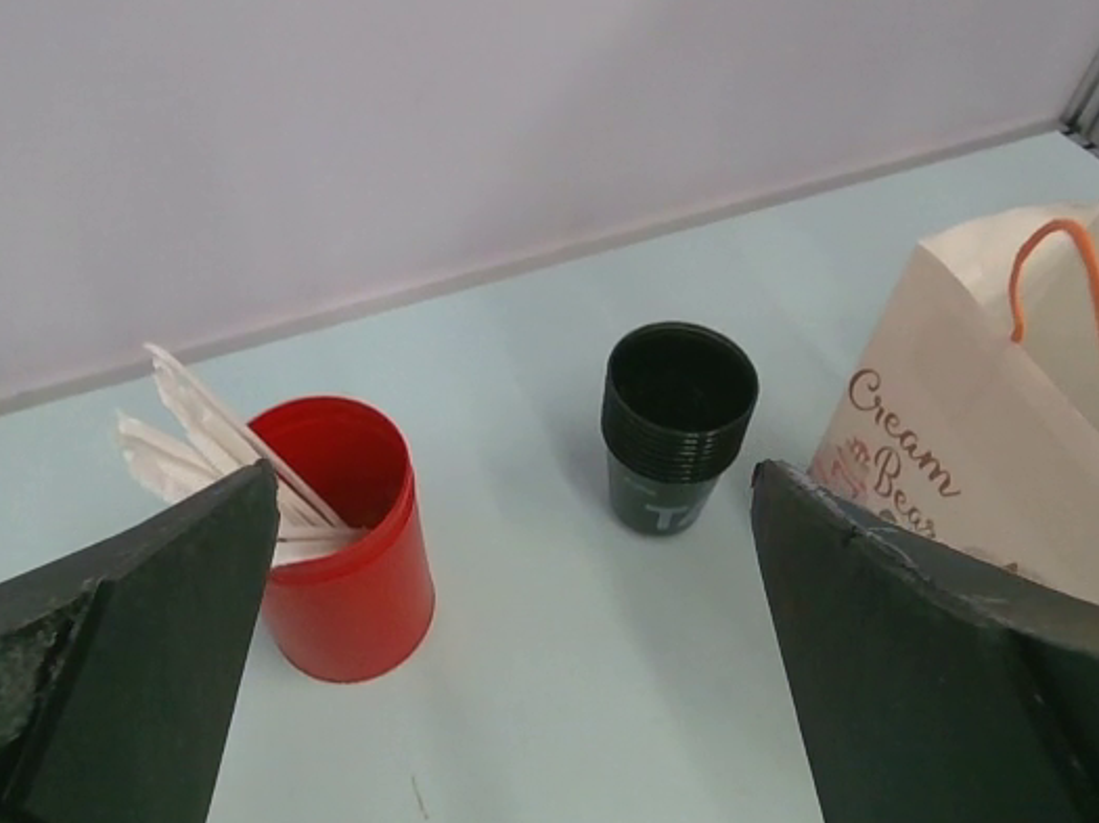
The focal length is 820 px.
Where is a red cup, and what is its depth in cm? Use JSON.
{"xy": [348, 614], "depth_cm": 43.7}
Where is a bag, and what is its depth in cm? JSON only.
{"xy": [1007, 424], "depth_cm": 32.7}
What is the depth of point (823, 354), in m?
0.681
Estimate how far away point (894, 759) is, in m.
0.094
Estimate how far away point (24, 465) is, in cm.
61.3
